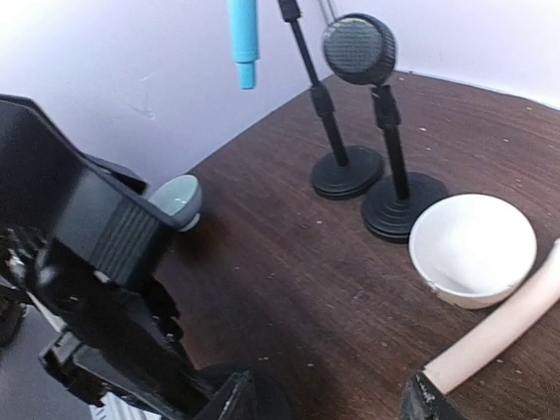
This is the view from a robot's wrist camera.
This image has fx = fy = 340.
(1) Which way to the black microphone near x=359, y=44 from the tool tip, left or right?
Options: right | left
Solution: right
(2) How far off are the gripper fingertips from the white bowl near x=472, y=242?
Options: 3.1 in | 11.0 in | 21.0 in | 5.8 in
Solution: 11.0 in
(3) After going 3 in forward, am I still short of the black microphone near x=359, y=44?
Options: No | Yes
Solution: Yes
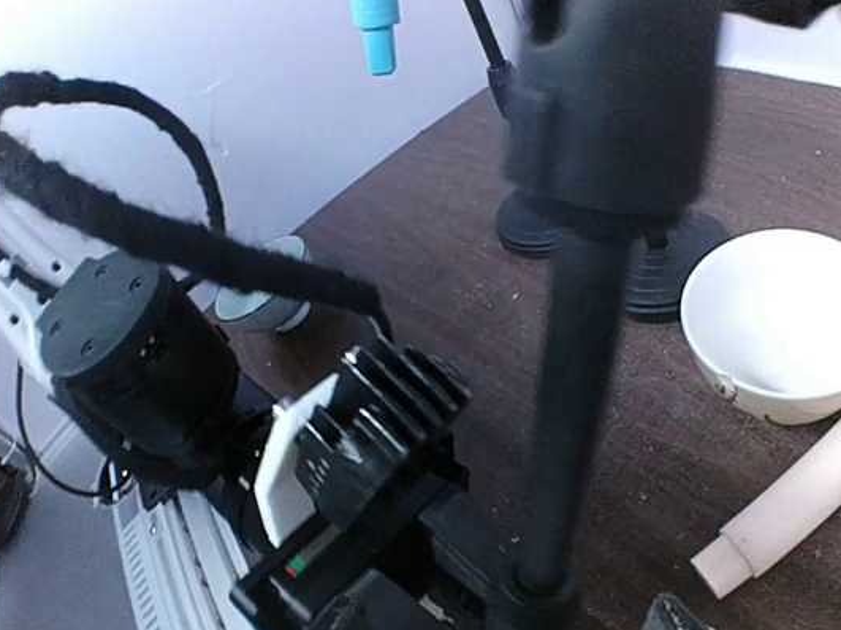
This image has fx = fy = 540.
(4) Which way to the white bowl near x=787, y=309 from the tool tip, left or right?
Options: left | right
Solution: right
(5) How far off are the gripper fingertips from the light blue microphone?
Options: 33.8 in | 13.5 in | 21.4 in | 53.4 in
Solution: 13.5 in
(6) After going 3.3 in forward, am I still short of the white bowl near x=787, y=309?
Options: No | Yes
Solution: Yes
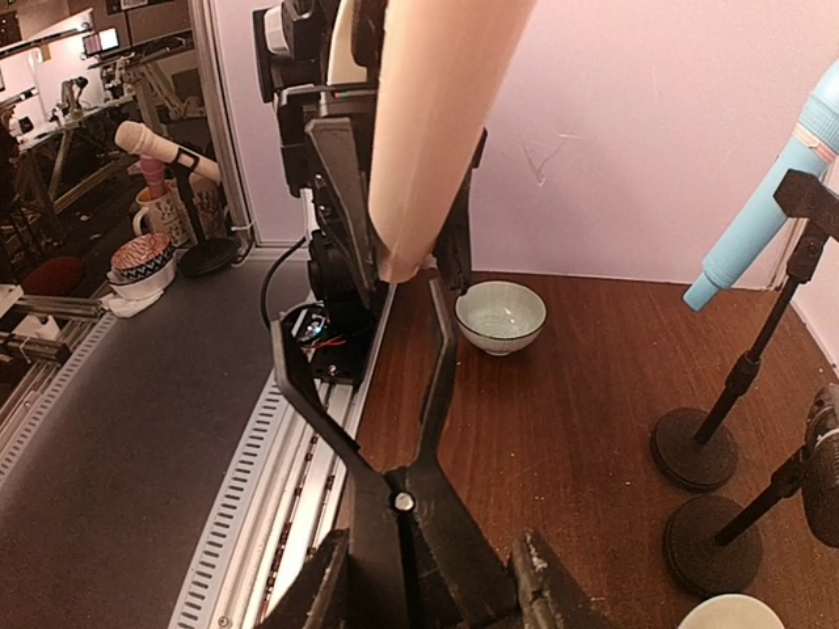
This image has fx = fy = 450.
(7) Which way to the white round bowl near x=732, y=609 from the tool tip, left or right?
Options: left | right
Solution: right
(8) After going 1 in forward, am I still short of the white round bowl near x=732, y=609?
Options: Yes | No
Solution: Yes
